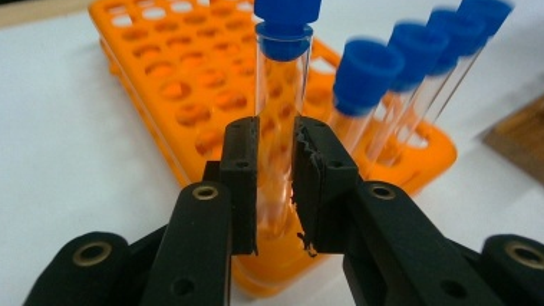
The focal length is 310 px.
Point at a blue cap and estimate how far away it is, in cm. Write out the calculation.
Pixel: (371, 66)
Edges: (337, 69), (387, 86)
Apparent size = sqrt((387 - 337)**2 + (86 - 69)**2) = 53 px
True size ~ 1.4 cm
Depth = focal length * true size / apparent size = 310 * 1.4 / 53 = 8.2 cm
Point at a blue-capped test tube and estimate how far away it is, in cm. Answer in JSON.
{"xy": [421, 42], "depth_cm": 9.6}
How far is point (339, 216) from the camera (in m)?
0.076
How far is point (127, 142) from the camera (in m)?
0.209
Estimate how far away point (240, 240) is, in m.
0.083
